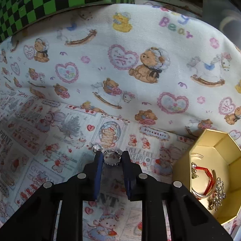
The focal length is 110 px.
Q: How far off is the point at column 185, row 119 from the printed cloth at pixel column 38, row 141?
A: 19.8 centimeters
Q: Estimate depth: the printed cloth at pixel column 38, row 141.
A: 12.5 centimeters
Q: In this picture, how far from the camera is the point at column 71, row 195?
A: 5.3 centimeters
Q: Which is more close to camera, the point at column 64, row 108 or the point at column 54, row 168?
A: the point at column 54, row 168
